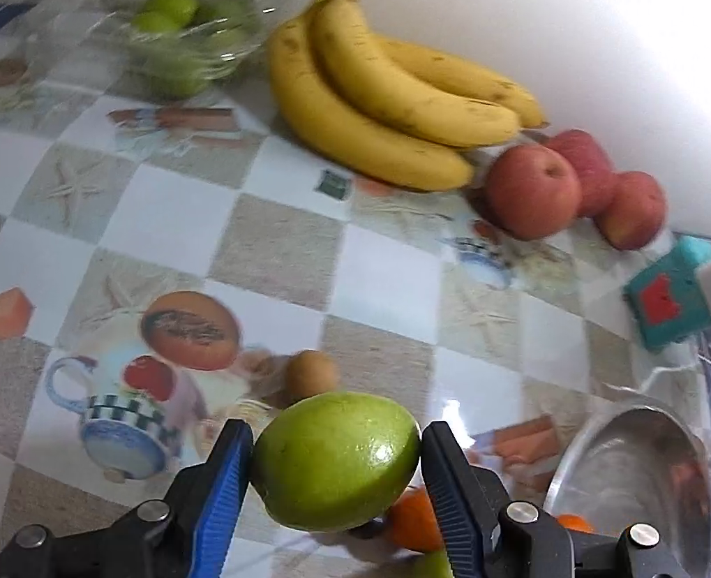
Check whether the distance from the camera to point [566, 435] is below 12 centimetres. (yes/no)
no

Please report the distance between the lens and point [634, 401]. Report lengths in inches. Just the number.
9.6

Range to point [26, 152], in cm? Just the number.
20.8

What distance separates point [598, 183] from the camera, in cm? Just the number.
32.1

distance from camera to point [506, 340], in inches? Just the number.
10.5

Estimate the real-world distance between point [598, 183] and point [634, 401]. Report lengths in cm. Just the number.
18.5

